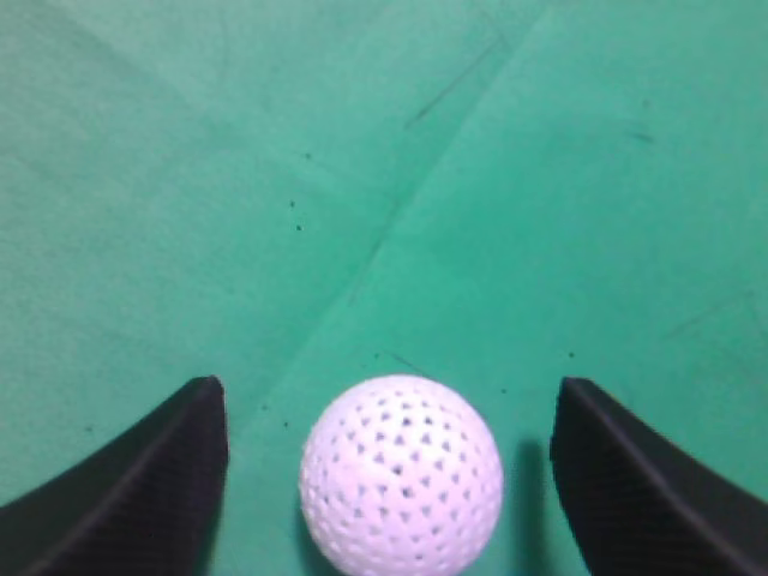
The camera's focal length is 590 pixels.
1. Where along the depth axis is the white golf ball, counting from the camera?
10.2 cm
